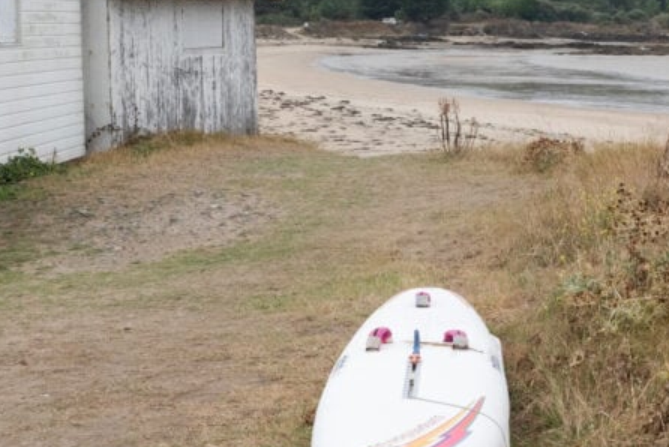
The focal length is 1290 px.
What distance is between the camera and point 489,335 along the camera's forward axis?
7431mm

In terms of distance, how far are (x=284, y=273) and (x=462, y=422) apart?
17.1 ft

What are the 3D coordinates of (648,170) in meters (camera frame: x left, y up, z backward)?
(-3.12, 0.53, -12.63)

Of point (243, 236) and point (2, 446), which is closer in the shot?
point (2, 446)

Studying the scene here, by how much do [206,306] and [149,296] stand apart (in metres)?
0.63

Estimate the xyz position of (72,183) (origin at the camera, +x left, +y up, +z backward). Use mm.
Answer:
(3057, 467, -15343)

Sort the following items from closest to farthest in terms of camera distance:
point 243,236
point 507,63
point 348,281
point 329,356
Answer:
1. point 329,356
2. point 348,281
3. point 243,236
4. point 507,63

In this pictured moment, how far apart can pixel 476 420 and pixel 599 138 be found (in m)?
18.0

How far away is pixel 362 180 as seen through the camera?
1637 cm

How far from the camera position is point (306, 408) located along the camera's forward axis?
7313mm

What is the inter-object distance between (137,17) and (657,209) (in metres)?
10.2

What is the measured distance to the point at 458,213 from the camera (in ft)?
42.9

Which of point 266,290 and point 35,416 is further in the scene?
point 266,290

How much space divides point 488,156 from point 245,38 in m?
5.44

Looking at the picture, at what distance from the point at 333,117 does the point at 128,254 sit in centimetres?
1548

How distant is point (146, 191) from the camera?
1516cm

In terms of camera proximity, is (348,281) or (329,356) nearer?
(329,356)

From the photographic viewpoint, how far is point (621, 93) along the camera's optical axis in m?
39.1

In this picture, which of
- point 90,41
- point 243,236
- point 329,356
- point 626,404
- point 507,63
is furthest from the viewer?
point 507,63

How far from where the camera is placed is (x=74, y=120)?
1741cm

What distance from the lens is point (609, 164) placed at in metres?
13.5

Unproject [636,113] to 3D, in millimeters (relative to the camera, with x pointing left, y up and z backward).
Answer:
(-7368, 2689, -31009)

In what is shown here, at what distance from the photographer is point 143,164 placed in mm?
16930
